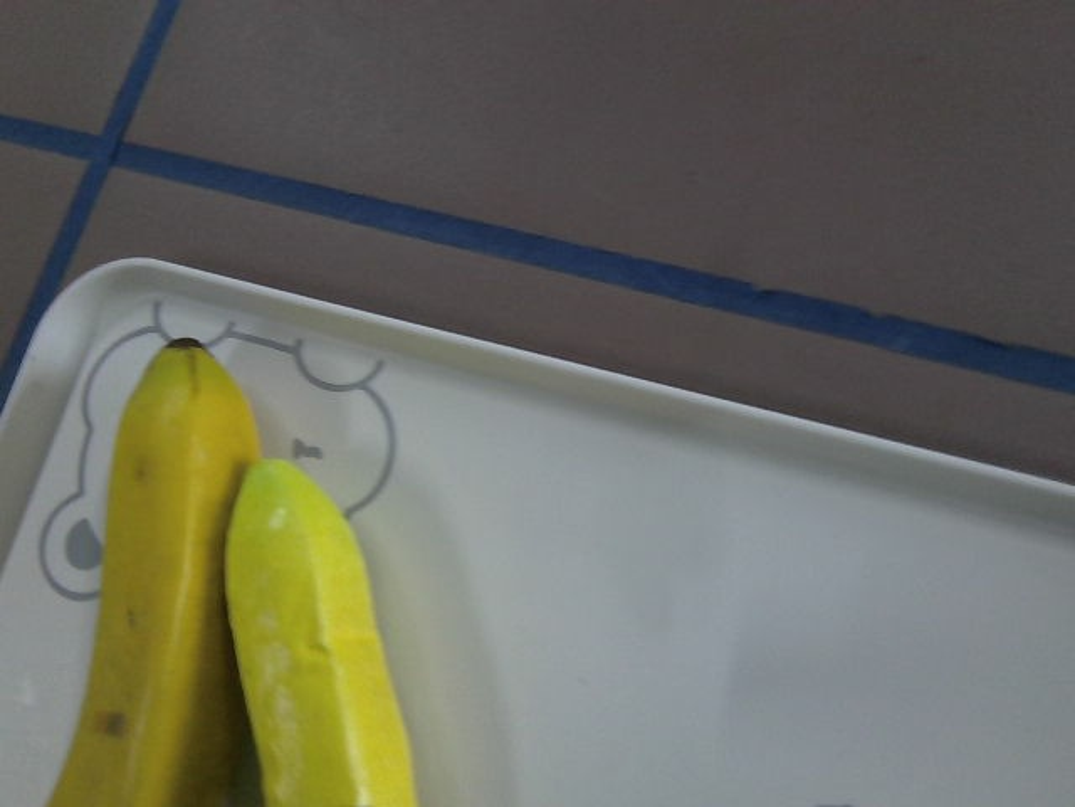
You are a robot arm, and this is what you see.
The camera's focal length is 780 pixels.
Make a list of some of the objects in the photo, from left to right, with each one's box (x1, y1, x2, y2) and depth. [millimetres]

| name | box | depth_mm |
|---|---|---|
| white tray | [0, 259, 1075, 807] | 219 |
| yellow banana | [50, 340, 259, 807] | 207 |
| yellow banana | [225, 459, 417, 807] | 198 |

